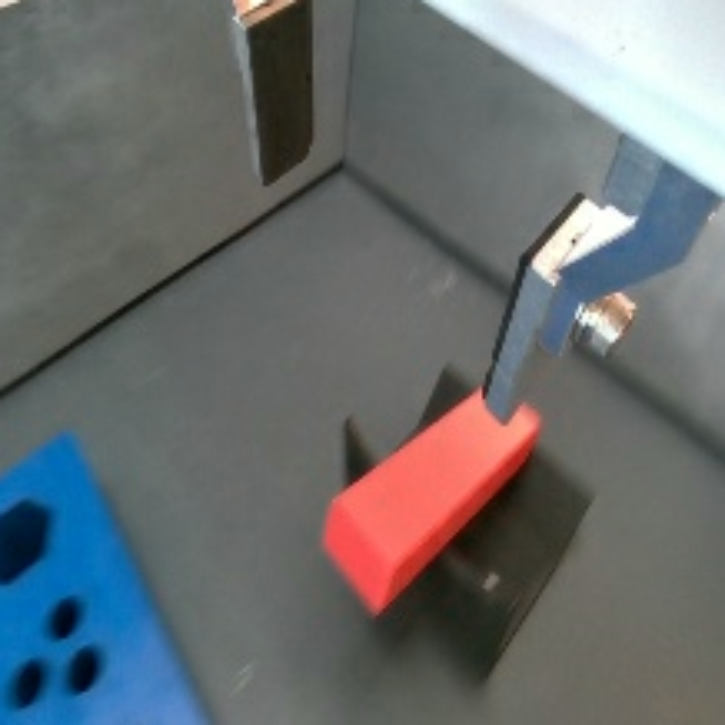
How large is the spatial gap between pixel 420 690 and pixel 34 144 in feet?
1.426

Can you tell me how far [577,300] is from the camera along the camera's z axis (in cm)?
10.0

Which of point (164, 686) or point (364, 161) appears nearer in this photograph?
point (164, 686)

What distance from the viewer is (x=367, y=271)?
500mm

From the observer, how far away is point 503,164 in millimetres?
490

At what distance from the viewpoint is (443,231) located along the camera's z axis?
516 mm

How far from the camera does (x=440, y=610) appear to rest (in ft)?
1.029

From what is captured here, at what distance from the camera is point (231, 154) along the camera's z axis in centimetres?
51.7

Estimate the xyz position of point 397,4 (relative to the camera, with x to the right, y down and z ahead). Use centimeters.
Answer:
(3.8, -29.3, 56.7)

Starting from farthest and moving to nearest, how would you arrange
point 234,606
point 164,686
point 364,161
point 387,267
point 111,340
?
point 364,161 > point 387,267 > point 111,340 > point 234,606 > point 164,686

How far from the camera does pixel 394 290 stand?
1.595 ft

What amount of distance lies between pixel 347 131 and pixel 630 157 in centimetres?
53.1

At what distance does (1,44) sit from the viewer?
41.4 cm

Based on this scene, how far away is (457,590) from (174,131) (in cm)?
39.9

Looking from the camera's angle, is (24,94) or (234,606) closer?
(234,606)

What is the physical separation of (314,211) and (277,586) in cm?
31.5

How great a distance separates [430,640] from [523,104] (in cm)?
36.6

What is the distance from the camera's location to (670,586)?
338 mm

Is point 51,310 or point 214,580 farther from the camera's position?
point 51,310

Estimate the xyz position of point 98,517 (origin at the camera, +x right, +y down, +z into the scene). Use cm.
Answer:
(-15.7, 6.9, 30.3)

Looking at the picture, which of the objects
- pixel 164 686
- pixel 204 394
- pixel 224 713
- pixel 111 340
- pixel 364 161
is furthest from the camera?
pixel 364 161

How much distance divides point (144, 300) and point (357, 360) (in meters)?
0.205

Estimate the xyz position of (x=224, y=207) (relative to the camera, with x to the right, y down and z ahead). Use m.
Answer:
(-0.137, -0.115, 0.512)
